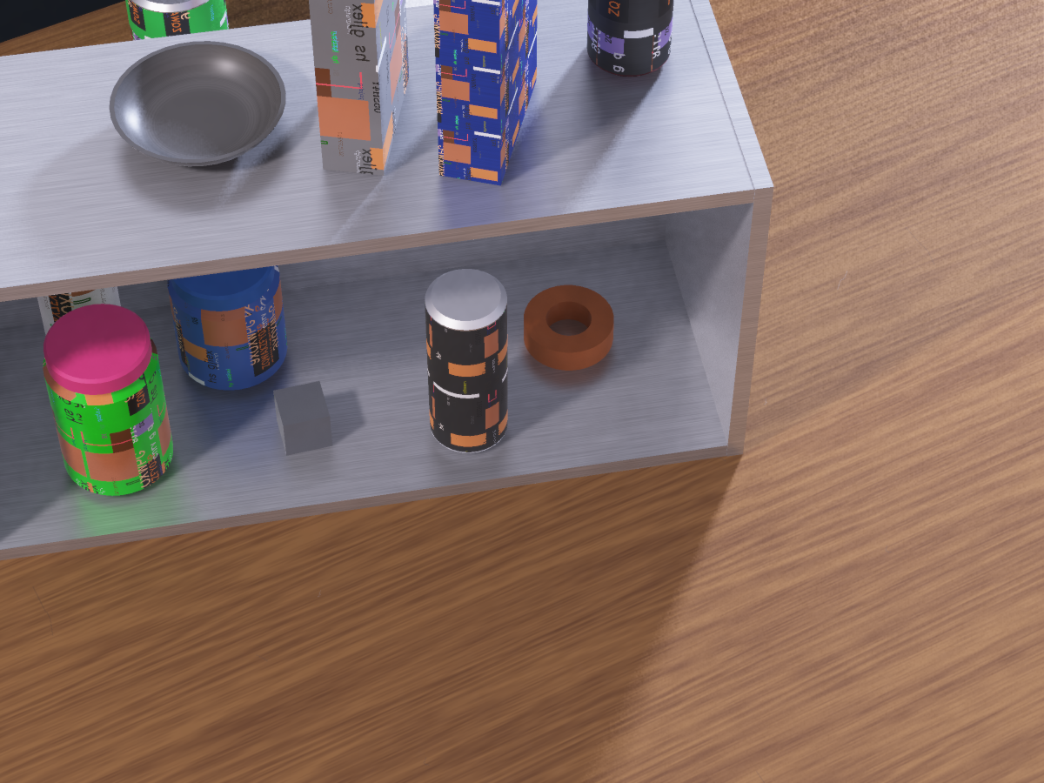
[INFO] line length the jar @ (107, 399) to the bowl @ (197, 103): 0.20 m.
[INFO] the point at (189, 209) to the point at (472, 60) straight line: 0.20 m.
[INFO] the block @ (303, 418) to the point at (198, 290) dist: 0.11 m.
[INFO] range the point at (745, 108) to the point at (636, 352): 0.25 m.
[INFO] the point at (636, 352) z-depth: 1.71 m.
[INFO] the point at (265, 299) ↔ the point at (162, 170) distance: 0.18 m.
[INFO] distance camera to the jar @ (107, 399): 1.55 m.
